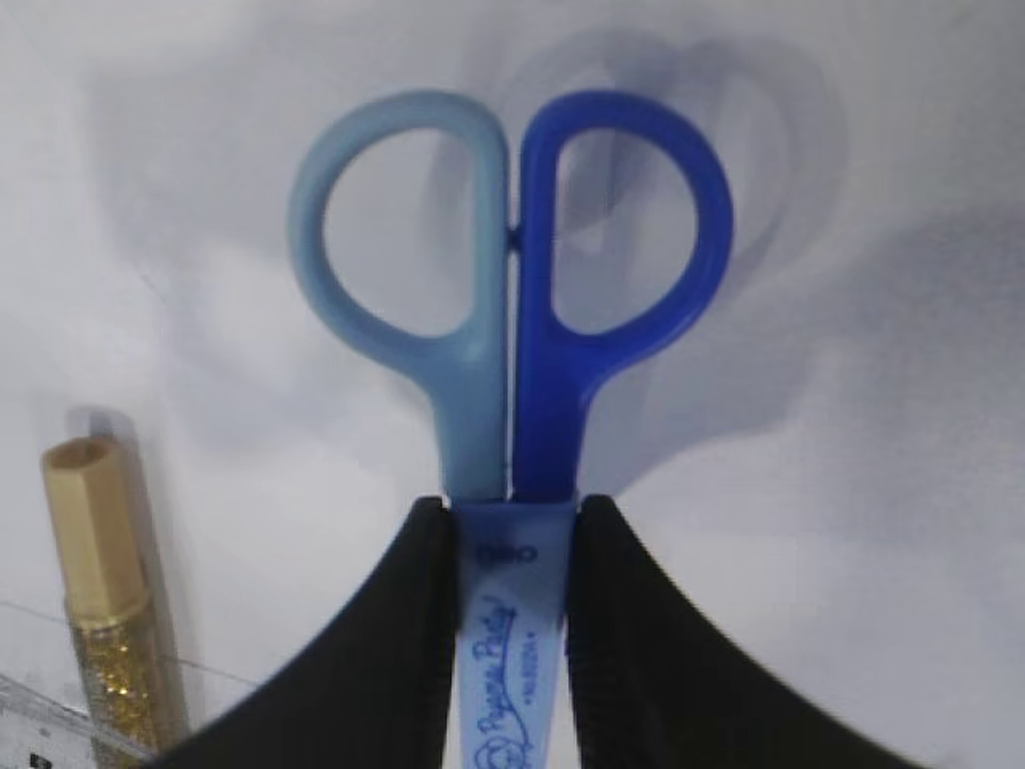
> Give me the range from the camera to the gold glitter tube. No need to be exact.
0.14 m
